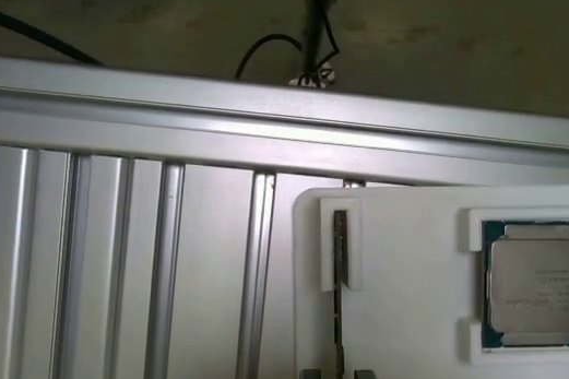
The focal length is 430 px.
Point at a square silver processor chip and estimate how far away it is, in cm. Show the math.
Position in the image: (540, 283)
Edges: (539, 238), (539, 344)
Span in pixels = 344 - 238 = 106 px
Real span ≈ 4.4 cm
Distance from the camera = focal length · real span / span in pixels = 430 · 4.4 / 106 = 17.8 cm
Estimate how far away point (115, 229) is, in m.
0.184
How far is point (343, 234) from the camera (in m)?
0.160
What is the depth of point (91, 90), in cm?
18.3
